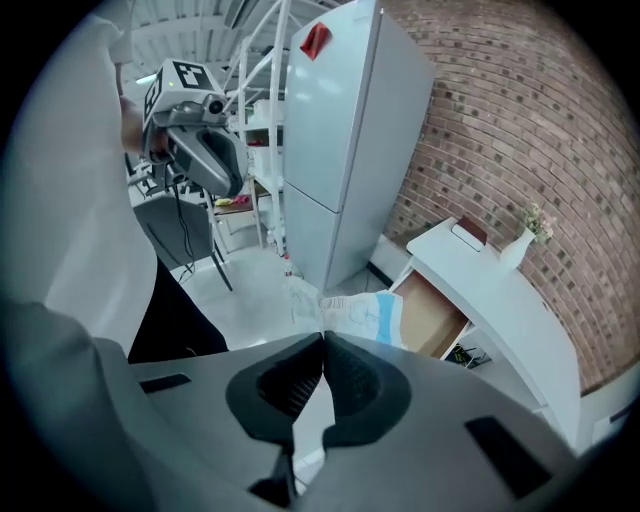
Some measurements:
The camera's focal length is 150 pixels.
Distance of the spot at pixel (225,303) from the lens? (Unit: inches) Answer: 41.0 inches
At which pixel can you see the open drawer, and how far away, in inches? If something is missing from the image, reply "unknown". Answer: (432,319), 21.1 inches
